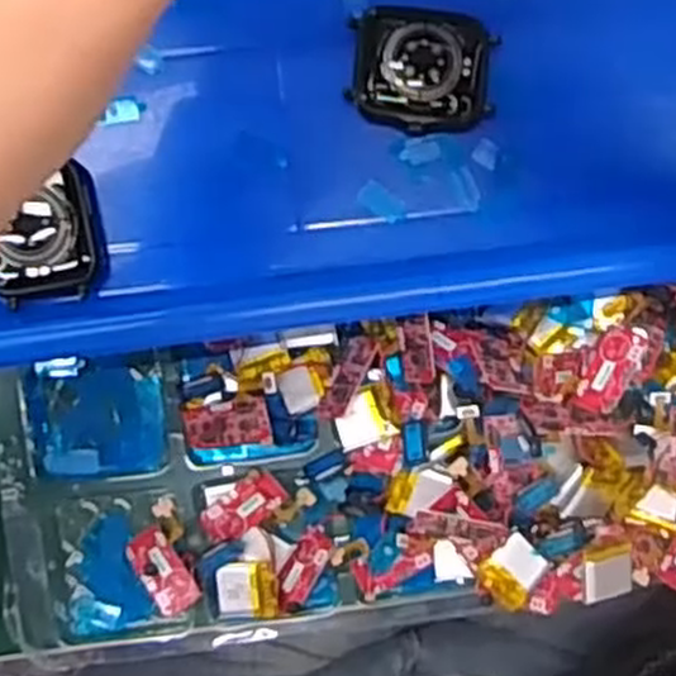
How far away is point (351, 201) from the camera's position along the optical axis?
329 millimetres

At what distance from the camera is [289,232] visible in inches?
13.00

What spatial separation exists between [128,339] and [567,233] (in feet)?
0.485

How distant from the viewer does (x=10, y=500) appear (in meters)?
0.328

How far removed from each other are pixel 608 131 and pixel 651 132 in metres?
0.015

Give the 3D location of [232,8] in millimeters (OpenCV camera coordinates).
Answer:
(-33, -106, 330)

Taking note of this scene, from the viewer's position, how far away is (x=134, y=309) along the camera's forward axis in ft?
1.074

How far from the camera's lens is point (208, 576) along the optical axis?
1.074 feet

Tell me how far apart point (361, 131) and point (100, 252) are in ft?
0.303

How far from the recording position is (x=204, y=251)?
333 mm

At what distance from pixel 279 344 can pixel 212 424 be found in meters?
0.034

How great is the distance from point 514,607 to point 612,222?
13.2 cm

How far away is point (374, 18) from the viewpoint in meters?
0.321

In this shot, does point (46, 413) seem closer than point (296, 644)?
Yes

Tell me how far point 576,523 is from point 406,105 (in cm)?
14.5

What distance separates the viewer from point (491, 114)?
32.3 cm

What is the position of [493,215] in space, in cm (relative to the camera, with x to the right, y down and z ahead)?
(5.1, -4.0, 32.1)

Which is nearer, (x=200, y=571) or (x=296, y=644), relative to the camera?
(x=200, y=571)

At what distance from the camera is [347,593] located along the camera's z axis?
327 millimetres

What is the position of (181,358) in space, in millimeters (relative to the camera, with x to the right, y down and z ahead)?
(-52, 7, 340)

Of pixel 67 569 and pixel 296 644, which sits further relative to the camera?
pixel 296 644
